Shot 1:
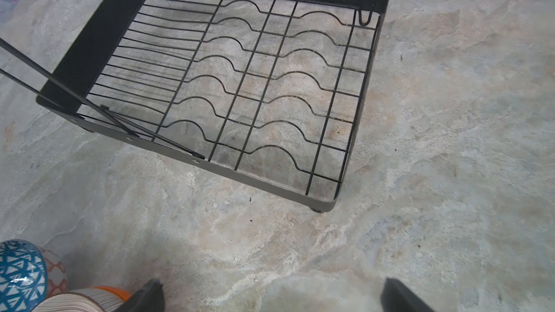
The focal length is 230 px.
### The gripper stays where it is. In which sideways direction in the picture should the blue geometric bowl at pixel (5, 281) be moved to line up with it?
right

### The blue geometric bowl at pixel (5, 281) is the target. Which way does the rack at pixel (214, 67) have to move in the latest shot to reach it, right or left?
left

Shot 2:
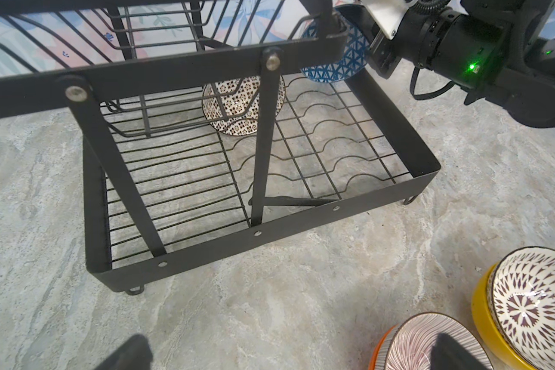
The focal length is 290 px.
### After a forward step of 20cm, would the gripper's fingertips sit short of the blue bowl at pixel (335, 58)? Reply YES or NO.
NO

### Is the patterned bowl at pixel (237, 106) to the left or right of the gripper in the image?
left

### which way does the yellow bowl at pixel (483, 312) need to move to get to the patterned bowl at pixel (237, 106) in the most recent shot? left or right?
left

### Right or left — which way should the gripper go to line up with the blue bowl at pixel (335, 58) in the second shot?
right

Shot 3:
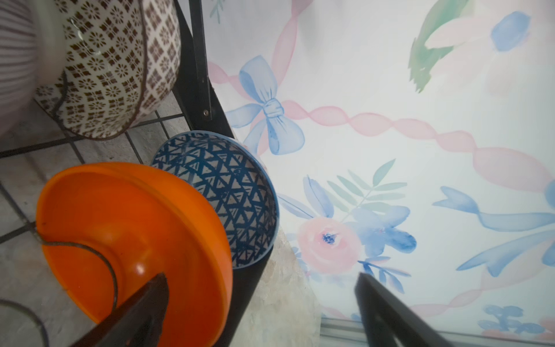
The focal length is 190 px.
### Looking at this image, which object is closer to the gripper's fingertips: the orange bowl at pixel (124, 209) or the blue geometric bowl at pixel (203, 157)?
the orange bowl

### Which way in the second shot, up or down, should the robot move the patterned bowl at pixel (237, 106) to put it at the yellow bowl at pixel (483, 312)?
down

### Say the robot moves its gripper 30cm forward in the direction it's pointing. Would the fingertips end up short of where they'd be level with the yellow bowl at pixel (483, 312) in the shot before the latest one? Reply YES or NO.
NO

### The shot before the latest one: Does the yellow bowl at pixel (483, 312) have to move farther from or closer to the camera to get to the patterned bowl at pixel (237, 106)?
farther

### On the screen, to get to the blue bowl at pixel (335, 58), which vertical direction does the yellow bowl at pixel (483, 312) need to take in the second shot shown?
up

